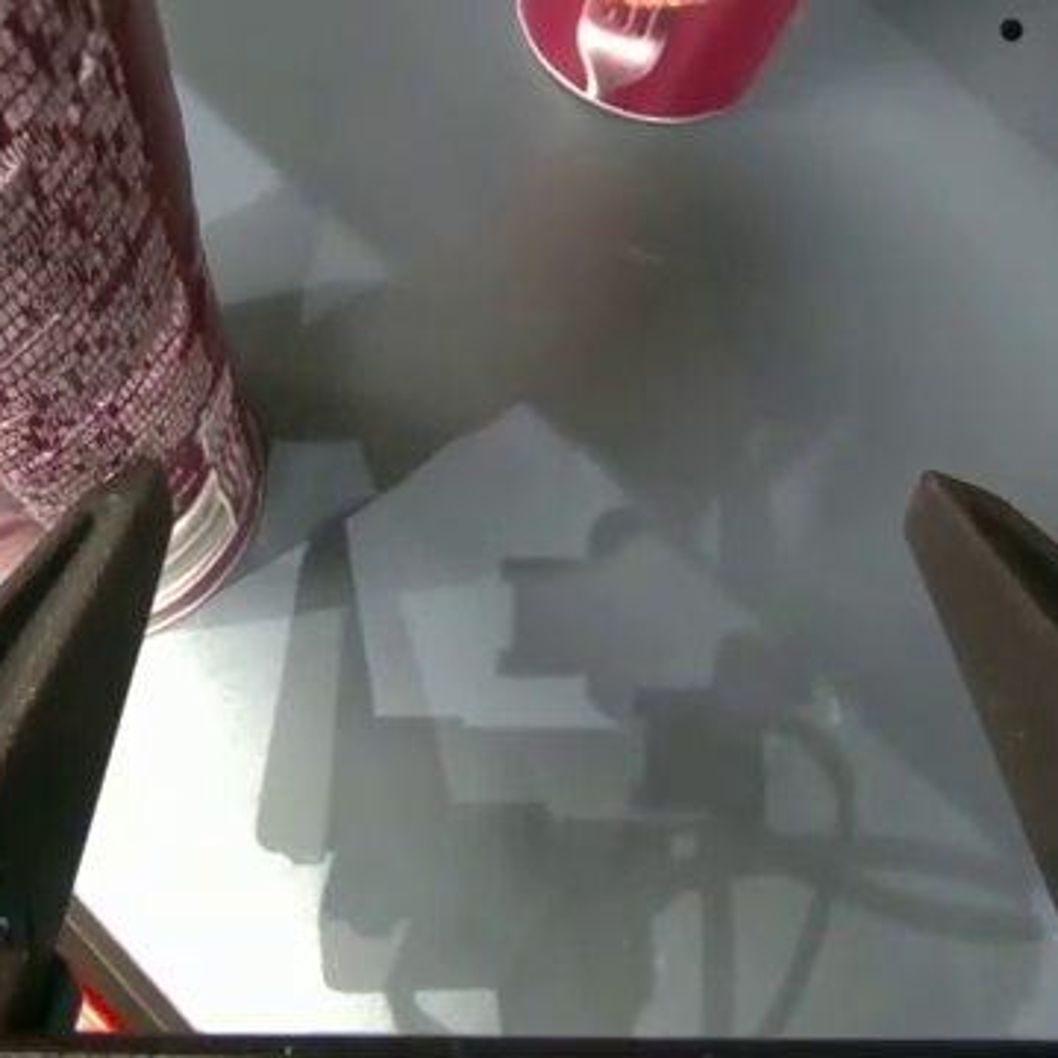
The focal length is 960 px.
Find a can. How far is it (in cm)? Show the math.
Position in the image: (662, 60)
Endpoints: (542, 61), (765, 61)
Size in pixels = 765 - 542 = 223 px
Physical size ~ 5.3 cm
Distance from the camera = focal length * physical size / size in pixels = 960 * 5.3 / 223 = 22.8 cm
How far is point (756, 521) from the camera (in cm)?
21.6
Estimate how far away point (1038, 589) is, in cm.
9.7
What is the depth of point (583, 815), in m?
0.19
